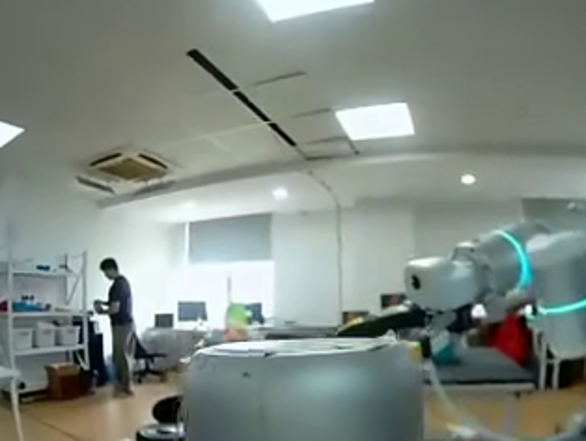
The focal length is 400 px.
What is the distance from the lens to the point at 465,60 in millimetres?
2370

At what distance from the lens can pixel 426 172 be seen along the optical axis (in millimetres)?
4237

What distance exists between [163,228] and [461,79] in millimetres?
4807

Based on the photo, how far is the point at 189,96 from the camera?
9.608 ft

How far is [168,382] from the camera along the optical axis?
15.635ft

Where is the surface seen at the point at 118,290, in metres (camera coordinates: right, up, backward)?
(-1.974, -0.717, -4.103)

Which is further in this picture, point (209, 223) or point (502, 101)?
point (209, 223)

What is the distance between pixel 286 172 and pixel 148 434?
3278mm

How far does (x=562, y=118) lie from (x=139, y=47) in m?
3.362

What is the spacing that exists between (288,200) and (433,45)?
3.139 meters

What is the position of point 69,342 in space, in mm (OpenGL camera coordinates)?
(-2751, -1355, -4104)

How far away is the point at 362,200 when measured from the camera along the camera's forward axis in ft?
16.430

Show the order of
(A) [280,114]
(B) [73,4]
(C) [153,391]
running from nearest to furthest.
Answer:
(B) [73,4], (A) [280,114], (C) [153,391]

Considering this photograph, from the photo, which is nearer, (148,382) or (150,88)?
(150,88)

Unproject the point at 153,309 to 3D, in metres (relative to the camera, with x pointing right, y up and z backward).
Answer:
(-2.089, -1.257, -5.541)

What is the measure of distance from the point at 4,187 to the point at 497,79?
16.902ft

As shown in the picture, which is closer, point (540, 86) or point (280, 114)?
point (540, 86)

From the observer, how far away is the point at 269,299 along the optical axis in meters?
5.037

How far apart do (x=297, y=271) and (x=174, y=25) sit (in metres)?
3.546

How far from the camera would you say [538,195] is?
4445 mm

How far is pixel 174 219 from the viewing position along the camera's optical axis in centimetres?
574.5

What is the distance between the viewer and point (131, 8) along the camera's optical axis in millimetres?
1885

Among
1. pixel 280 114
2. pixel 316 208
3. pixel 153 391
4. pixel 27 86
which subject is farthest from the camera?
pixel 316 208
